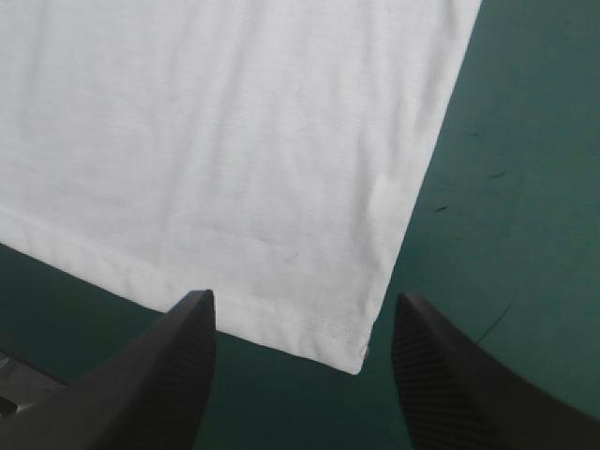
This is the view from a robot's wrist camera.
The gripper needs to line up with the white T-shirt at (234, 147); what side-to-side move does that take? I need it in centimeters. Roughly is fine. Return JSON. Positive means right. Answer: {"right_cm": -4}
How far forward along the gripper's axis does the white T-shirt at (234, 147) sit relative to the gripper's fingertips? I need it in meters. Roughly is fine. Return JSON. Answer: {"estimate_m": 0.14}
